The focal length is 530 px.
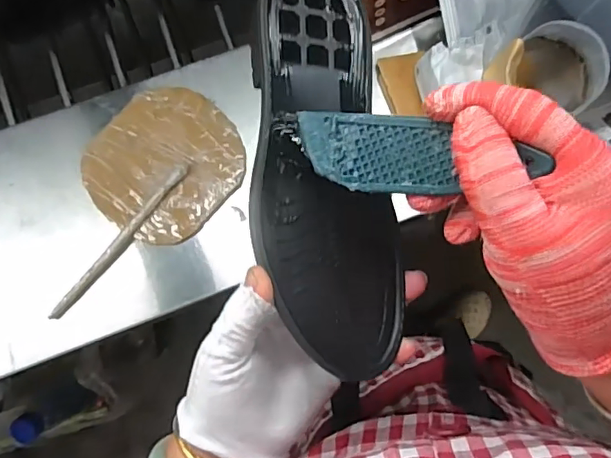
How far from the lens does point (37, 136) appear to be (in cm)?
57.5

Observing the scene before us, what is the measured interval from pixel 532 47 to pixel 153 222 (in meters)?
0.42

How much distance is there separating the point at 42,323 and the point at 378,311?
40.2cm

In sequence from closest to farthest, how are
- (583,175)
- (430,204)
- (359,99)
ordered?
(583,175), (430,204), (359,99)

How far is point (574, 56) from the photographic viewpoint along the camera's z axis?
0.48 metres

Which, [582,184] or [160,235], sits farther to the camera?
[160,235]

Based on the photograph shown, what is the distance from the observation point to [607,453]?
23.8cm

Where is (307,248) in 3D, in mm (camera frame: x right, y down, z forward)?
(3, 9, 273)

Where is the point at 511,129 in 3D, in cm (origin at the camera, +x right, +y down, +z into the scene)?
(8.2, -4.0, 19.9)

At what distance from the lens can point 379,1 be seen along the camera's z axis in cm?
49.6

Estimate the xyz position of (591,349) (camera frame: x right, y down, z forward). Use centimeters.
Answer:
(12.0, 5.0, 21.2)

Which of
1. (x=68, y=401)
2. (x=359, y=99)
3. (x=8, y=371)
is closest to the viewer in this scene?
(x=359, y=99)

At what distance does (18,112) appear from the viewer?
0.63 m

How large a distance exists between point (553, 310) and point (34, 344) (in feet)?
1.67

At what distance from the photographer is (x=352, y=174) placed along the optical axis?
0.821 ft

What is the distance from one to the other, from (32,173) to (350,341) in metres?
0.44

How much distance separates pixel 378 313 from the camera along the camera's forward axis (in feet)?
0.94

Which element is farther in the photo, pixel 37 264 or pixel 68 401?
pixel 68 401

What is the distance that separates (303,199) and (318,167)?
2.2 cm

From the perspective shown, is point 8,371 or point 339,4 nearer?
point 339,4

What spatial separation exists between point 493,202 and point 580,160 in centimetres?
3.6

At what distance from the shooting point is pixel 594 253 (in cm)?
18.8

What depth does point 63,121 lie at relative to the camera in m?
0.57
